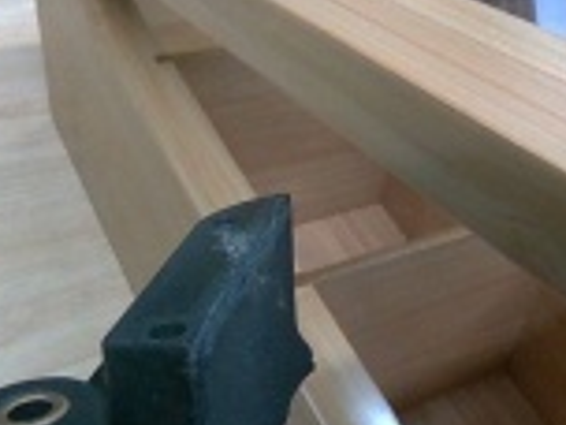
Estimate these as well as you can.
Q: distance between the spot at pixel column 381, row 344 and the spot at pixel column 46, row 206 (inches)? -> I'd say 4.9 inches.
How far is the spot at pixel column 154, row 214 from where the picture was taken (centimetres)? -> Roughly 18.8 centimetres from the viewpoint.
